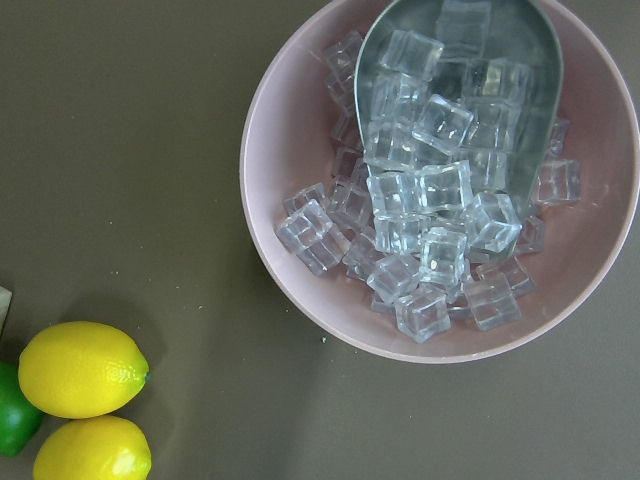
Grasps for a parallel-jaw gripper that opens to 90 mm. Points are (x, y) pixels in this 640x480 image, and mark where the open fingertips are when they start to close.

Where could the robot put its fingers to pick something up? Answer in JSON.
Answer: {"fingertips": [[86, 306], [93, 421]]}

